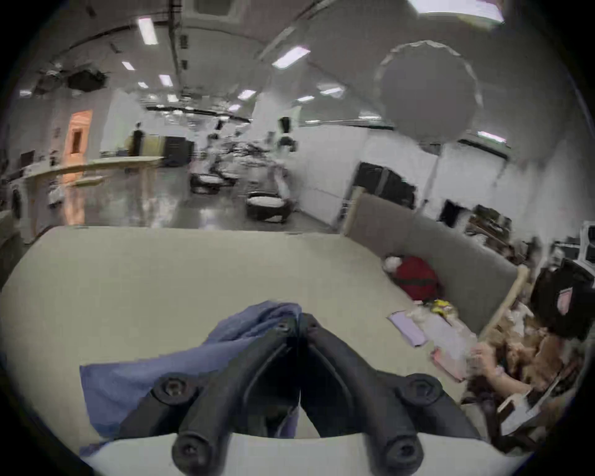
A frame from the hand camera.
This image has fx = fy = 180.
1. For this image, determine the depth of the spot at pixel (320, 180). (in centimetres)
302.2
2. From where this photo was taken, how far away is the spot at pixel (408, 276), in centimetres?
71.7
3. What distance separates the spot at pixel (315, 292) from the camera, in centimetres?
59.3
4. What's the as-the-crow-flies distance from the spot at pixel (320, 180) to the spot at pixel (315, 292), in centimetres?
274.0
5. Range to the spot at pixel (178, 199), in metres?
2.622
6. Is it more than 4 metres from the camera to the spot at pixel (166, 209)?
no
